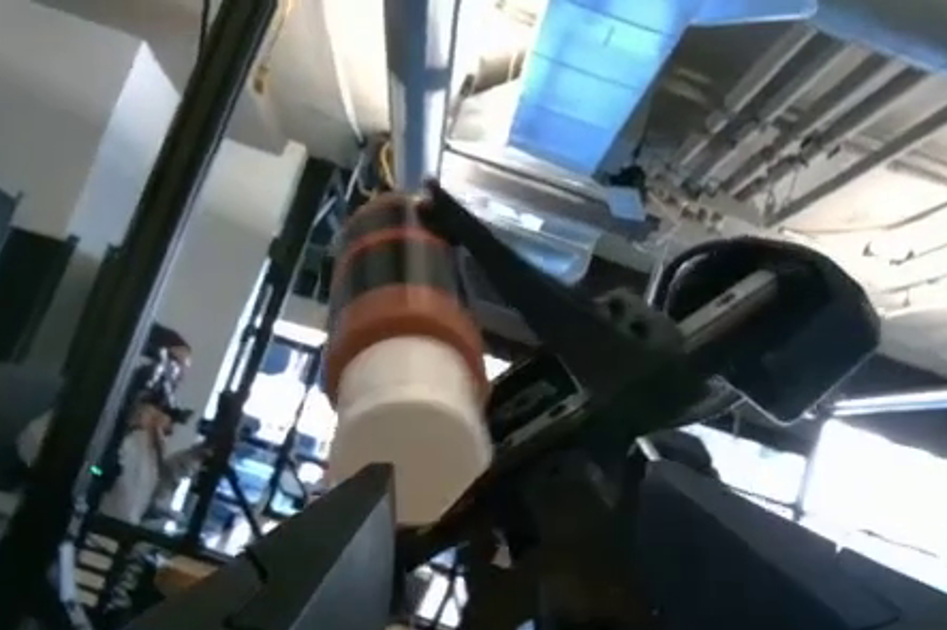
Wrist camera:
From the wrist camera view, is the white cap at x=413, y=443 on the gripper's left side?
yes

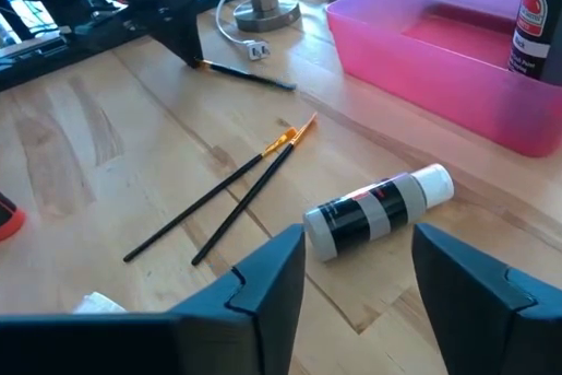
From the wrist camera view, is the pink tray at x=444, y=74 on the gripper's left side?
no

